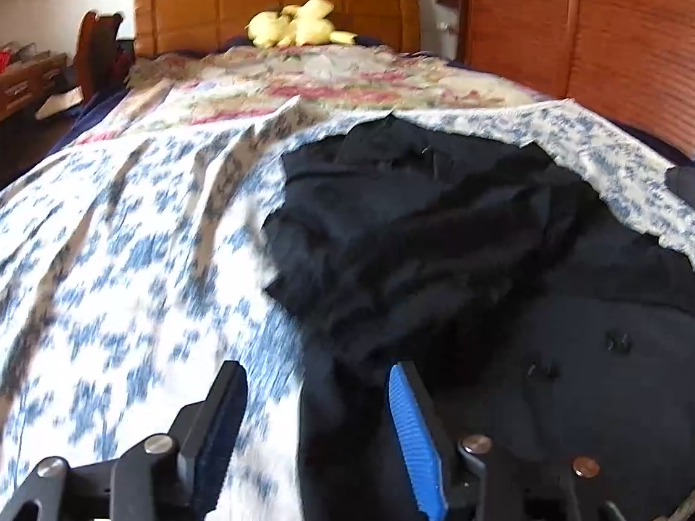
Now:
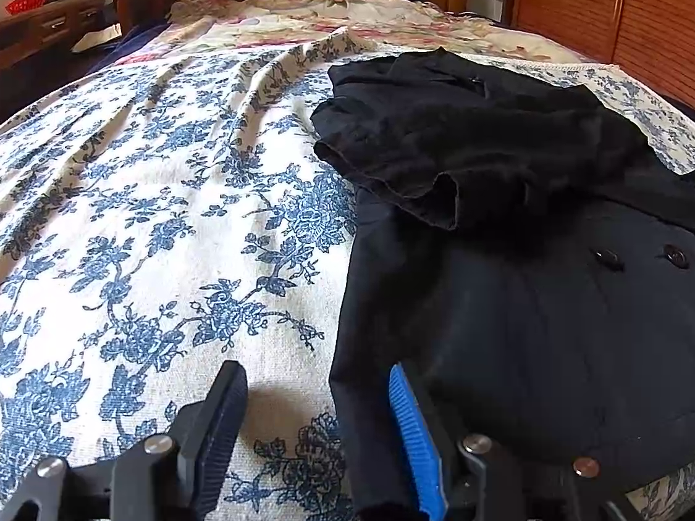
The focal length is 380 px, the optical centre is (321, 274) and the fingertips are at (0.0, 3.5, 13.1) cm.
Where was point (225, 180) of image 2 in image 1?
[185, 313]
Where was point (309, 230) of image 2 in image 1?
[262, 379]
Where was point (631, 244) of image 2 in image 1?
[573, 341]
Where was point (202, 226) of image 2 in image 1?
[170, 373]
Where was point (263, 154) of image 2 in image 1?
[218, 279]
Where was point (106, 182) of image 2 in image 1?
[78, 310]
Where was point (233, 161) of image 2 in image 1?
[191, 288]
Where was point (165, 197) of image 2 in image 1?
[134, 333]
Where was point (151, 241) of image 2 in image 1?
[127, 389]
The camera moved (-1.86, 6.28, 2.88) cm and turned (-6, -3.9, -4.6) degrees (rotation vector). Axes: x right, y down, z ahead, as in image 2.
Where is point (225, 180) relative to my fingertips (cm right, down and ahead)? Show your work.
In image 1: (185, 313)
Lens distortion: too large to triangulate
Depth ~ 28.0 cm
Right of the camera ~ -7.4 cm
Down from the camera ~ -7.2 cm
From the fingertips = (right, down, depth) - fingertips = (-7.4, -7.2, 28.0) - (0.0, 3.5, 13.1) = (-7.4, -10.7, 14.9) cm
Would the fingertips close on that exact spot? no
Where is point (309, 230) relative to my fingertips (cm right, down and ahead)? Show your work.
In image 1: (262, 379)
Lens distortion: small
Corrected for the turn = (262, 379) rotated by (6, 3.9, 4.6) degrees = (283, 333)
Parallax in y = 333 - 230 = 103 px
Pixels from centre = 333 - 274 = 59 px
Depth = (focal length * move down - pixels from centre * move ahead) / parallax = (380 * 6.28 - 59 * 2.88) / 103 = (2386.4 - 169.92) / 103 = 2216.48 / 103 = 21.5 cm
Right of the camera = (x - centre x) * depth / focal length = (309 - 321) * 21.5 / 380 = -0.7 cm
Down from the camera = (y - centre y) * depth / focal length = (230 - 274) * 21.5 / 380 = -2.5 cm
From the fingertips = (right, down, depth) - fingertips = (-0.7, -2.5, 21.5) - (0.0, 3.5, 13.1) = (-0.7, -6.0, 8.4) cm
Would the fingertips close on that exact spot? no
